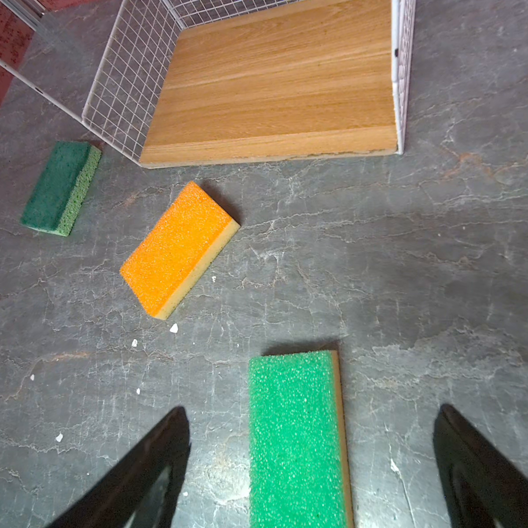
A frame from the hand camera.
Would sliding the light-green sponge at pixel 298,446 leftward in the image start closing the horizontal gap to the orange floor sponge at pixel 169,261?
yes

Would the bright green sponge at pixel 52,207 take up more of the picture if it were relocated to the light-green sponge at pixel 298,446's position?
yes

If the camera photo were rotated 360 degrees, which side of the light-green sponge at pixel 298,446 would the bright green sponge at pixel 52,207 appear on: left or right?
left

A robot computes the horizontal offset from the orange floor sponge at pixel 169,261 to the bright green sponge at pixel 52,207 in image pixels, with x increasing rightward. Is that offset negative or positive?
negative

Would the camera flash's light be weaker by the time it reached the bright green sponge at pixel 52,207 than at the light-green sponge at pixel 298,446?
yes

